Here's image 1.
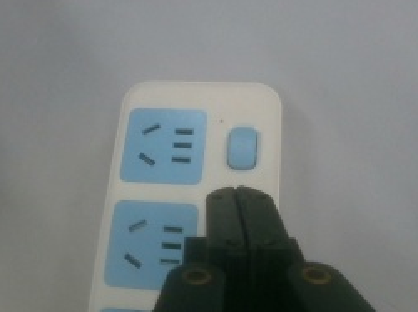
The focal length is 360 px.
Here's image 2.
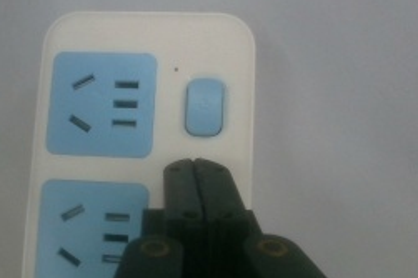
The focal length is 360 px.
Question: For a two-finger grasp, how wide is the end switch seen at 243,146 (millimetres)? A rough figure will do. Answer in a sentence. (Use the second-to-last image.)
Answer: The physical width of the end switch seen at 243,146 comes out to 11 mm.

